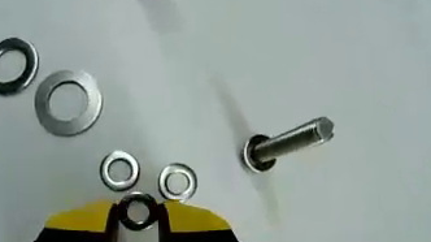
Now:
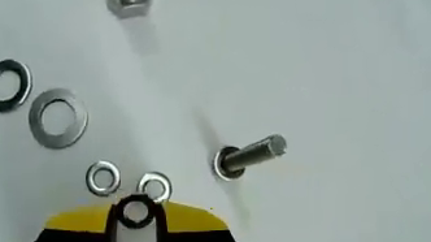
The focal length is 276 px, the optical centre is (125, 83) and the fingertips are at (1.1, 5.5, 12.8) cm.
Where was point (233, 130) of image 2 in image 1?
[260, 118]
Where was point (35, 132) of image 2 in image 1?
[42, 117]
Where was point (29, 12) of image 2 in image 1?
out of view
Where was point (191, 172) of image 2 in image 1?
[217, 163]
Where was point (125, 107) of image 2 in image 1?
[144, 90]
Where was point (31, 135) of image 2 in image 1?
[38, 121]
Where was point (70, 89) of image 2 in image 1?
[83, 70]
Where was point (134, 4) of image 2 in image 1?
out of view
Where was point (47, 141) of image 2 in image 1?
[55, 127]
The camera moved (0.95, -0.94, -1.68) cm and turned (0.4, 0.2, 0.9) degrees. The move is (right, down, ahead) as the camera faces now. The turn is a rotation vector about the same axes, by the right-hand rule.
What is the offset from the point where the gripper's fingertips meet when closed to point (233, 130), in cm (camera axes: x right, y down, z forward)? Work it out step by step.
In image 1: (260, 118)
Lens distortion: too large to triangulate
Depth by eye ≈ 15.6 cm
Right of the camera ≈ 6.5 cm
Down from the camera ≈ 2.9 cm
From the fingertips = (right, down, depth) − fingertips = (6.5, 2.9, 15.6) − (1.1, 5.5, 12.8) = (5.4, -2.6, 2.8) cm
Between the fingers? no
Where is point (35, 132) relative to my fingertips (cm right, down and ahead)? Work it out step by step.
In image 1: (42, 117)
Lens distortion: small
With the camera's turn undone = (42, 117) rotated by (-0.4, -0.2, -0.9) degrees = (41, 120)
Parallax in y = 120 − 132 = -12 px
Pixels from centre = 120 − 83 = 37 px
Depth = (focal length × move down − pixels from centre × move ahead) / parallax = (276 × (-0.94) − 37 × (-1.68)) / (-12) = (-259.44 − (-62.16)) / (-12) = -197.28 / (-12) = 16.4 cm
Right of the camera ≈ -5.6 cm
Down from the camera ≈ 3.1 cm
From the fingertips = (right, down, depth) − fingertips = (-5.6, 3.1, 16.4) − (1.1, 5.5, 12.8) = (-6.7, -2.4, 3.6) cm
Between the fingers? no
